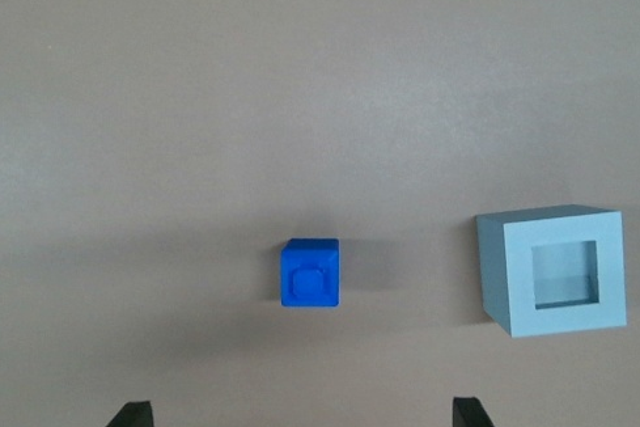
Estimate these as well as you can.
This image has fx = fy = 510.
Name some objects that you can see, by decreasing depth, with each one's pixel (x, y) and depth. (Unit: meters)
light blue box: [555, 269]; 0.400 m
blue cube: [309, 267]; 0.390 m

